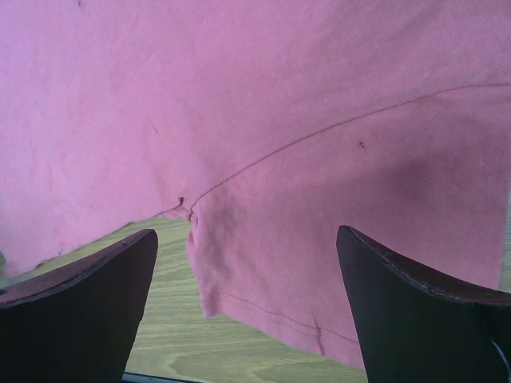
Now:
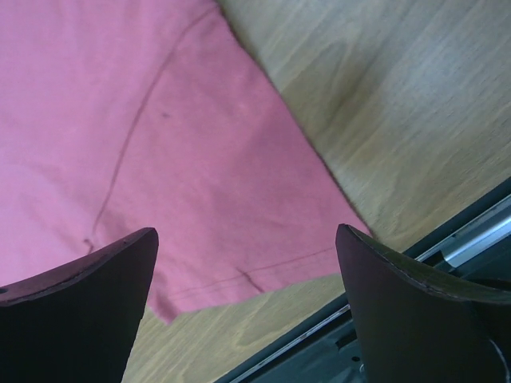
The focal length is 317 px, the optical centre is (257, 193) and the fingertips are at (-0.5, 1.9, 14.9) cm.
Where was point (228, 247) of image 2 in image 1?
[321, 296]
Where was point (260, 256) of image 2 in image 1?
[348, 325]
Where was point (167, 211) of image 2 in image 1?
[283, 226]
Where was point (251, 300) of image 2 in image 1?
[303, 351]
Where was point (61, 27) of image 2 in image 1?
out of view
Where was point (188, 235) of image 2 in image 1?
[288, 259]
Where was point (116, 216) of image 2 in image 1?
[229, 197]
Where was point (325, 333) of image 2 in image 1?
out of view
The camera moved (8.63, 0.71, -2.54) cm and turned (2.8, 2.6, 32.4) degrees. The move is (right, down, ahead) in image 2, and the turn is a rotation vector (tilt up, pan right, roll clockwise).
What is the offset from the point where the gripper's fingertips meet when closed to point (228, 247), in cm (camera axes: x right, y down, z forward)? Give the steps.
Match in image 1: (321, 296)
Lens distortion: small
Corrected for the turn = (321, 296) rotated by (-2.8, -2.6, -32.4) degrees = (357, 264)
Shift in x = 357 − 228 = 129 px
Pixels from centre = 357 − 257 = 100 px
Depth = (focal length × move right − pixels from centre × move ahead) / shift = (317 × 8.63 − 100 × (-2.54)) / 129 = (2735.71 − (-254)) / 129 = 2989.71 / 129 = 23.2 cm
Right of the camera = (x − centre x) × depth / focal length = (228 − 257) × 23.2 / 317 = -2.1 cm
Down from the camera = (y − centre y) × depth / focal length = (247 − 193) × 23.2 / 317 = 4.0 cm
From the fingertips = (right, down, depth) − fingertips = (-2.1, 4.0, 23.2) − (-0.5, 1.9, 14.9) = (-1.6, 2.1, 8.3) cm
Would closing now pinch that exact spot? no
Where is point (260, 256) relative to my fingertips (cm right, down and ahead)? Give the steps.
Match in image 1: (348, 325)
Lens distortion: small
Corrected for the turn = (348, 325) rotated by (-2.8, -2.6, -32.4) degrees = (395, 274)
Shift in x = 395 − 260 = 135 px
Pixels from centre = 395 − 257 = 138 px
Depth = (focal length × move right − pixels from centre × move ahead) / shift = (317 × 8.63 − 138 × (-2.54)) / 135 = (2735.71 − (-350.52)) / 135 = 3086.23 / 135 = 22.9 cm
Right of the camera = (x − centre x) × depth / focal length = (260 − 257) × 22.9 / 317 = 0.2 cm
Down from the camera = (y − centre y) × depth / focal length = (256 − 193) × 22.9 / 317 = 4.6 cm
From the fingertips = (right, down, depth) − fingertips = (0.2, 4.6, 22.9) − (-0.5, 1.9, 14.9) = (0.7, 2.7, 8.0) cm
Would closing now pinch that exact spot? no
